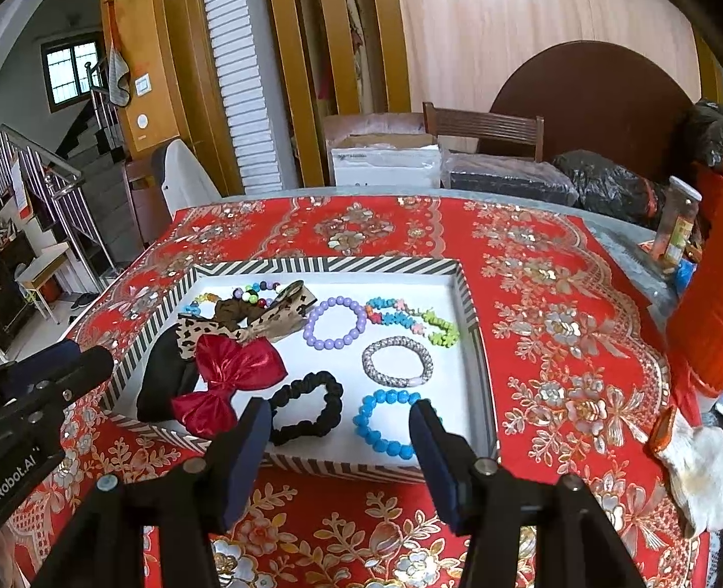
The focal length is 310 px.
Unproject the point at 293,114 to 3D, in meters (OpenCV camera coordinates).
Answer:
(-0.234, -0.666, 0.986)

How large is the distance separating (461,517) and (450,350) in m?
0.220

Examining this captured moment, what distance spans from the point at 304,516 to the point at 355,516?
35 millimetres

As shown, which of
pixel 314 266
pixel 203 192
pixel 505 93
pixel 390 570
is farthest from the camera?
pixel 203 192

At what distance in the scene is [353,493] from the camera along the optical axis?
18.0 cm

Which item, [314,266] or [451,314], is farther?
[314,266]

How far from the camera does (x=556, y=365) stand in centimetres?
25.0

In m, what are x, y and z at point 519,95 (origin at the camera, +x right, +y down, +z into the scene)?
(0.572, -0.715, 0.832)

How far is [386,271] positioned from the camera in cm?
34.5

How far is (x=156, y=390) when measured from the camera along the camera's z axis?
21.5cm

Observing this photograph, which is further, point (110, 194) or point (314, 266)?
point (110, 194)

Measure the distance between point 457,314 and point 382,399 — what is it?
12.8cm

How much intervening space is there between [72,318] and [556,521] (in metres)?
2.716

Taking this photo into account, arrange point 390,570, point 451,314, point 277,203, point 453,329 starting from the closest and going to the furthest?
point 390,570 → point 453,329 → point 451,314 → point 277,203

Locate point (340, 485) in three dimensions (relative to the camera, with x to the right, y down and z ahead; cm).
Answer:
(-1.3, 13.1, 18.5)

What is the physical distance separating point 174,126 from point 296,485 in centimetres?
130.7

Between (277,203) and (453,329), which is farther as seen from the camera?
(277,203)

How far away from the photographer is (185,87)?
86.3cm

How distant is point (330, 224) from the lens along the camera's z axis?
0.505 meters

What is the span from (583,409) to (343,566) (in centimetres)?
23.1

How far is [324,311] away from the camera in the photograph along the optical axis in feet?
1.067

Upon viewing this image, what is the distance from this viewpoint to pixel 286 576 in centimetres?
13.0

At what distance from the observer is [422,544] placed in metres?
0.146
